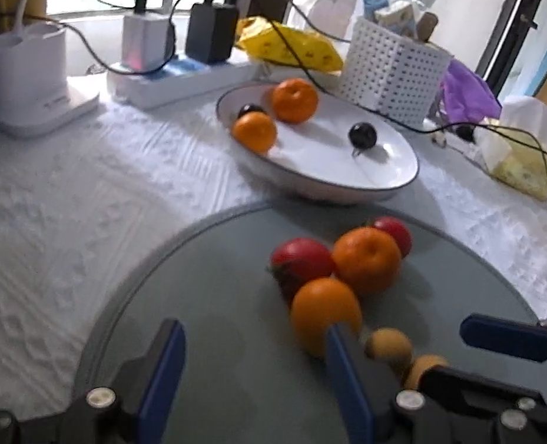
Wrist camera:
The surface at x=249, y=425 appears at a camera distance of 13 cm.
The scene depth at the surface at x=21, y=178 is 20 cm.
Measured from the camera, the surface at x=511, y=45 sits behind the surface at x=528, y=379 by 62 cm.
Seen from the camera, the surface at x=443, y=104 lies at a depth of 48 cm.
Along the camera's viewing axis, the surface at x=423, y=37 is 38 cm out.
